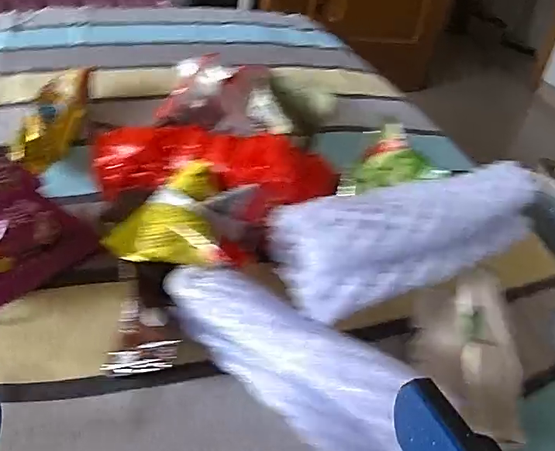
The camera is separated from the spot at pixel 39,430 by 0.13m.
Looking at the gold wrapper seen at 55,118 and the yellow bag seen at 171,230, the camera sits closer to the yellow bag.
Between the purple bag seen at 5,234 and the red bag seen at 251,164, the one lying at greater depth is the red bag.
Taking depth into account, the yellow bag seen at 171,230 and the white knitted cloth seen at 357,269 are 0.06m apart.
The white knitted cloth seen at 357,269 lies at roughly 0.16m from the camera.
